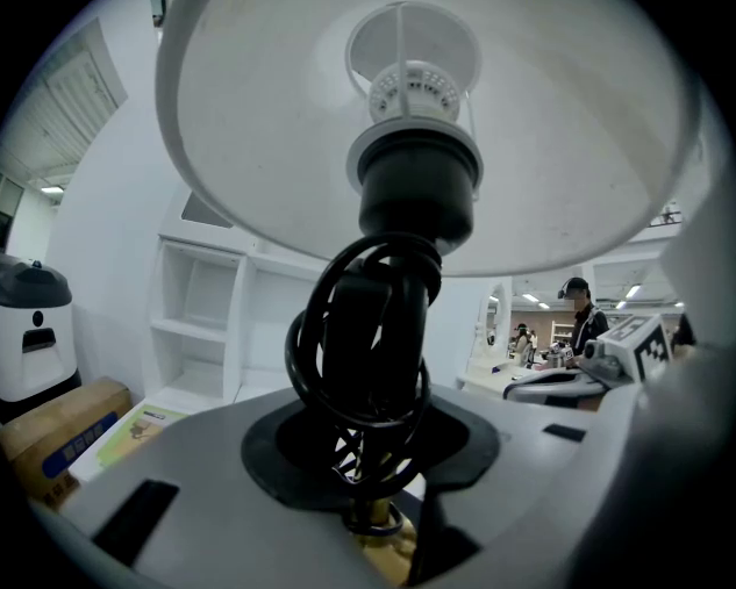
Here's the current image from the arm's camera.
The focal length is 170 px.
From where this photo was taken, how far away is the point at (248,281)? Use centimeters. Approximately 54.1cm.
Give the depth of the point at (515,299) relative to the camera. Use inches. Approximately 173.4in.
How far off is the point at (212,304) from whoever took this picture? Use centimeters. Approximately 57.2cm.
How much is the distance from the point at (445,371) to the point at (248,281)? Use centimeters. Approximately 133.0cm.
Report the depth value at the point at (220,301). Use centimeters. Approximately 58.8cm.
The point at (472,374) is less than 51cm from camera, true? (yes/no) No.
